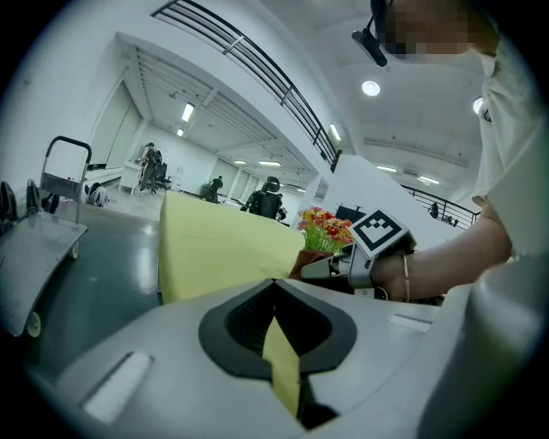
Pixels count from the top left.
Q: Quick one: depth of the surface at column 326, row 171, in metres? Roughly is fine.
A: 4.1 m.
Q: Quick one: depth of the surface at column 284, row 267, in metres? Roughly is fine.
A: 0.4 m.
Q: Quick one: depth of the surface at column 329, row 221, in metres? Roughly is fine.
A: 0.3 m.
